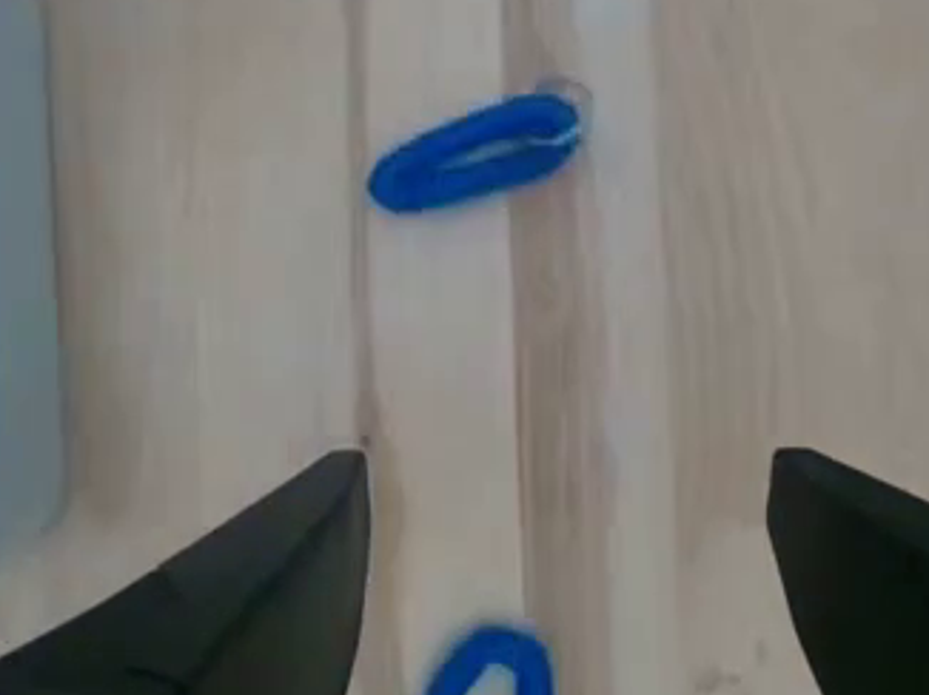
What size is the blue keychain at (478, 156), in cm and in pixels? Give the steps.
Actual size: about 6.6 cm
Endpoints: (374, 199), (583, 115)
Size in the image = sqrt((583 - 374)^2 + (199 - 115)^2) = 225 px
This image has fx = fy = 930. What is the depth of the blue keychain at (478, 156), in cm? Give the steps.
Depth = focal length * actual size / size in the image = 930 * 6.6 / 225 = 27.3 cm
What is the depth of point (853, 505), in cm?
8.6
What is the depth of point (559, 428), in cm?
27.4
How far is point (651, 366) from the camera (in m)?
0.277
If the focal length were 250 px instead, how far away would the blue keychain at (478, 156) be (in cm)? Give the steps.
Depth = focal length * actual size / size in the image = 250 * 6.6 / 225 = 7.3 cm
